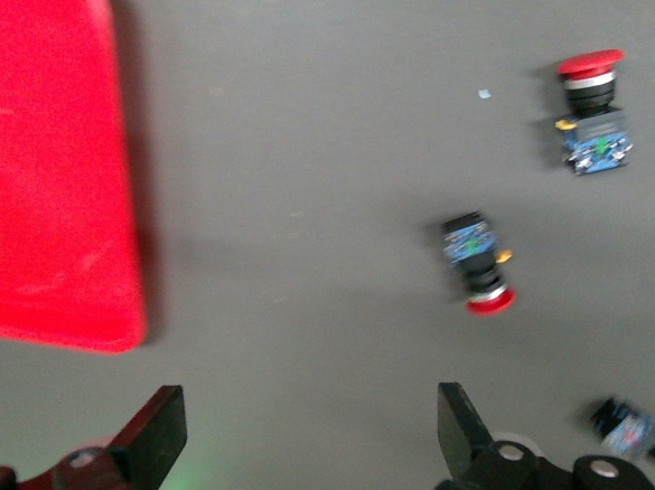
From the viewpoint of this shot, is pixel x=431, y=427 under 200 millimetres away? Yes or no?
no
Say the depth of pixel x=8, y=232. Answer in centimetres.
About 42.9 centimetres from the camera.
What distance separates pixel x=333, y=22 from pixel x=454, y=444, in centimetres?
About 29.2 centimetres apart.
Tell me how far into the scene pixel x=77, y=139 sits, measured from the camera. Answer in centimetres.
Roughly 38.0 centimetres from the viewpoint.
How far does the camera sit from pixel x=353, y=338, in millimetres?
Pixel x=353, y=338 sits about 410 millimetres away.
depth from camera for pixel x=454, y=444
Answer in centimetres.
12.8 centimetres or so.
